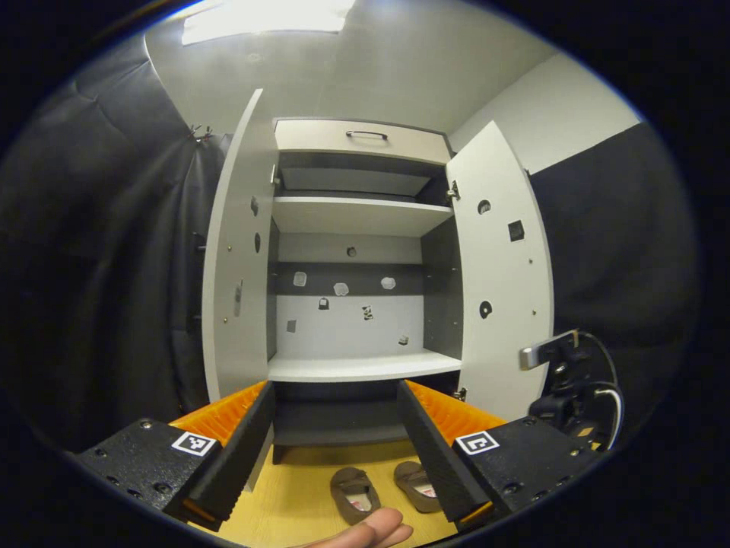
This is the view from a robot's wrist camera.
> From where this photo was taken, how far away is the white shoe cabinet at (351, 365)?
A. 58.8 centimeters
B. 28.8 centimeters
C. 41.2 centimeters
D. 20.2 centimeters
A
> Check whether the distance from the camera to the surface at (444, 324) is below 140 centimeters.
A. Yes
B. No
A
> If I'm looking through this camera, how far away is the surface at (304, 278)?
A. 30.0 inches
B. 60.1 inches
A
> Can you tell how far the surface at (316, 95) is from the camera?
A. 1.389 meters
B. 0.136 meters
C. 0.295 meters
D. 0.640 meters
A
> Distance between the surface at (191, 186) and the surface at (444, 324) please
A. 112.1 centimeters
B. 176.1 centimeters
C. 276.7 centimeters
A
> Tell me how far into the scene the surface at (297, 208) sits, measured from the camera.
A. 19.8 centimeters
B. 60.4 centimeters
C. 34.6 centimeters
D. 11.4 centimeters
B
